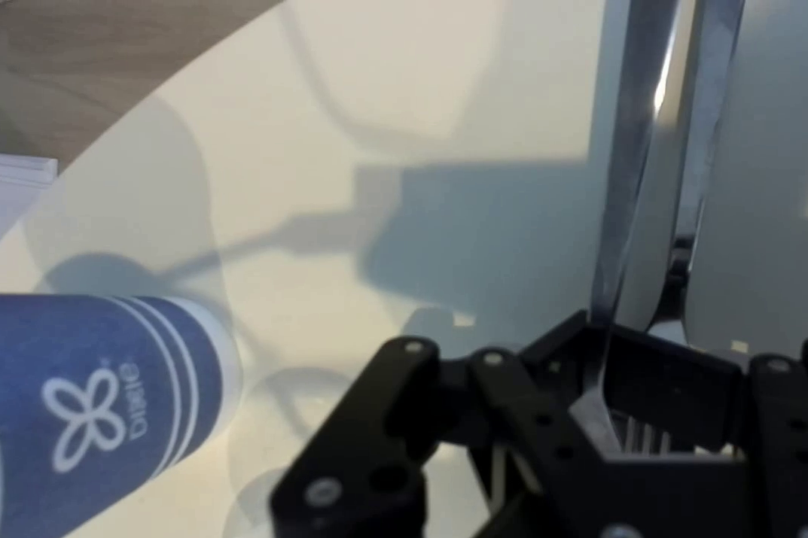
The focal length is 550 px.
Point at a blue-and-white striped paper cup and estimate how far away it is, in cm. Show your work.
Position in the image: (120, 375)
Endpoints: (117, 297), (117, 500)
Apparent size = 500 - 297 = 203 px
True size ≈ 6.1 cm
Depth = focal length × true size / apparent size = 550 × 6.1 / 203 = 16.5 cm
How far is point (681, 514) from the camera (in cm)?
8.3
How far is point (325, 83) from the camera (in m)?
0.200
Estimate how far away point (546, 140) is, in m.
0.181
